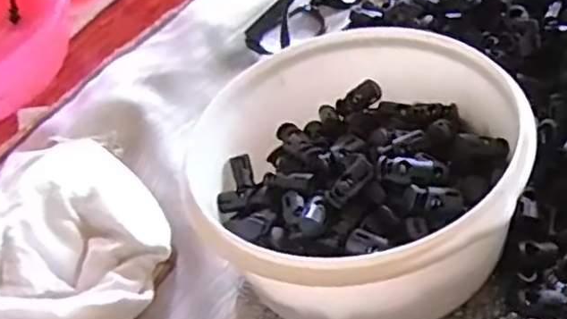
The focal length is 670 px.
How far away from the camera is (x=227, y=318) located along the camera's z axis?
352 millimetres

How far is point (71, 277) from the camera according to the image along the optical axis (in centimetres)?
34.0

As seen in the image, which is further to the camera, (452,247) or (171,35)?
(171,35)

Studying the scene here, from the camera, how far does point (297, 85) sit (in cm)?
38.1

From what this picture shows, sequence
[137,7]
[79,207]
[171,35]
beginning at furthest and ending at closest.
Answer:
[137,7] → [171,35] → [79,207]

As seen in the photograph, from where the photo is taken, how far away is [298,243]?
1.049ft

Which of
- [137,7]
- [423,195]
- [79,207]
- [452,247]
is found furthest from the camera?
[137,7]

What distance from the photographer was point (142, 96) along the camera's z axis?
18.20 inches

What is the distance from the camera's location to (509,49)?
370 millimetres

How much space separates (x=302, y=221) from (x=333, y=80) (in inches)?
4.05

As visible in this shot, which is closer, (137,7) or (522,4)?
(522,4)

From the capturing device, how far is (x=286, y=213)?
329mm

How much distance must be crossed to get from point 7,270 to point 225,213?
0.331 ft

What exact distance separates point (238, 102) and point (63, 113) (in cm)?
17.1

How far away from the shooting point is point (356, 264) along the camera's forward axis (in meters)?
0.263

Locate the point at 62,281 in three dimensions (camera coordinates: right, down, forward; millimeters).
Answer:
(-104, 59, 336)

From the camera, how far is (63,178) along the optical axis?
1.191 ft

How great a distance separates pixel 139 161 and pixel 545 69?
0.836ft

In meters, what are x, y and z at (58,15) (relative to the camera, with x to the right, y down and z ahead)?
(-0.154, -0.100, 0.495)

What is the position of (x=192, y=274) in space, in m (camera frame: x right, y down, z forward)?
(-0.049, 0.064, 0.377)

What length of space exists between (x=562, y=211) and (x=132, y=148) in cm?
26.6

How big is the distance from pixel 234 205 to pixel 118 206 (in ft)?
0.216

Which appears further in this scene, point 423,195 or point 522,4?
point 522,4
